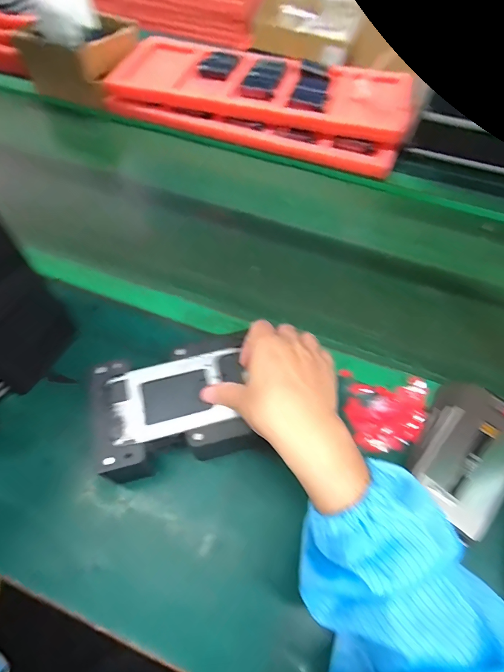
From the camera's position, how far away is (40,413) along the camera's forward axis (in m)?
0.415

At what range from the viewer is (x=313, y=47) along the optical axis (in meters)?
1.445

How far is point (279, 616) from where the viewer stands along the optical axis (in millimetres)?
338

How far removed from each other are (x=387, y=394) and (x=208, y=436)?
0.697ft

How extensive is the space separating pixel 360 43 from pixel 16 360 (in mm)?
1633

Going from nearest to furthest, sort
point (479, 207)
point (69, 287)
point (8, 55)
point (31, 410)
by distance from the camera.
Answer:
point (31, 410)
point (69, 287)
point (479, 207)
point (8, 55)

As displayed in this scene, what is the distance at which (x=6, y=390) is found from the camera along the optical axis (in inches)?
16.52

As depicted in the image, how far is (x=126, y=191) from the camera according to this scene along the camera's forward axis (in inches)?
27.96

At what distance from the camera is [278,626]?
0.335 metres

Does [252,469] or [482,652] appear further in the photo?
[252,469]

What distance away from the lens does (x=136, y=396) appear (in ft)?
1.218

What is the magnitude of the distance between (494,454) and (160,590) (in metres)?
0.356

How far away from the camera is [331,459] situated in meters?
0.264

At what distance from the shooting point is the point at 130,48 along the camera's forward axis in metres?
0.773

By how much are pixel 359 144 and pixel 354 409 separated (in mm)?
497

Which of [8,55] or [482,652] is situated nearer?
[482,652]

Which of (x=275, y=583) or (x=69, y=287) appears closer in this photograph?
(x=275, y=583)

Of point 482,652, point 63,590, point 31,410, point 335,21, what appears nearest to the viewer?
point 482,652

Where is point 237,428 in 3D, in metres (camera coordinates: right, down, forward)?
(-0.014, 0.088, 0.352)

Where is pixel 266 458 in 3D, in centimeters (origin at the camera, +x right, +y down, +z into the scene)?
(1.5, 12.6, 38.1)

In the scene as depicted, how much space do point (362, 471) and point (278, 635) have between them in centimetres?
19.5

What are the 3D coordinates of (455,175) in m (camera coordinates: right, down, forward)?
(0.379, -0.298, 0.685)

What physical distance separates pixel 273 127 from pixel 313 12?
1.384 metres
